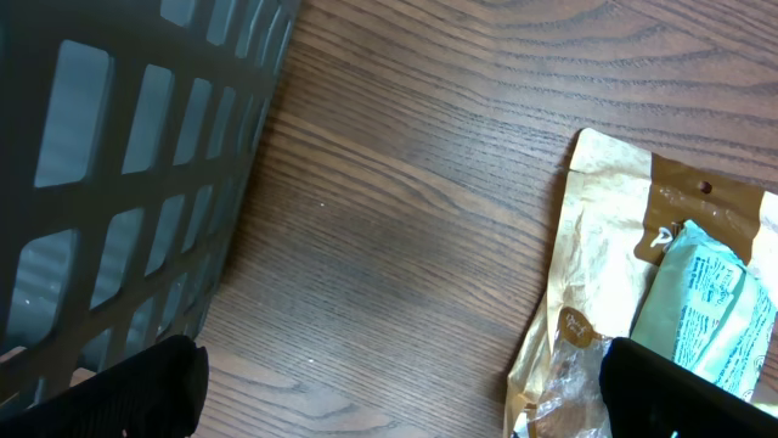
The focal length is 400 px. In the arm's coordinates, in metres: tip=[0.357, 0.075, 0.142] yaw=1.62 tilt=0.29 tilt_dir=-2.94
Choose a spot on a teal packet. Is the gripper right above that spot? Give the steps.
Teal packet: pixel (706, 318)
Spot straight below the gripper: (400, 234)
Offset right in the picture ≈ 0.153 m
Offset up in the picture ≈ -0.030 m
Picture right, in the arm's axes = (cos(yaw), sin(yaw)) = (cos(1.62), sin(1.62)) = (-0.049, 0.999)
Picture up, in the arm's axes = (-sin(yaw), cos(yaw)) = (-0.999, -0.049)
Move = offset right × picture right + offset up × picture up = 0.153 × (-0.049, 0.999) + (-0.030) × (-0.999, -0.049) = (0.022, 0.154) m
New position = tip + move = (0.357, 0.075) + (0.022, 0.154) = (0.379, 0.229) m
Length of the move = √(0.022² + 0.154²) = 0.156 m
Lined up (within 0.02 m)? 0.156 ≥ 0.02, so no
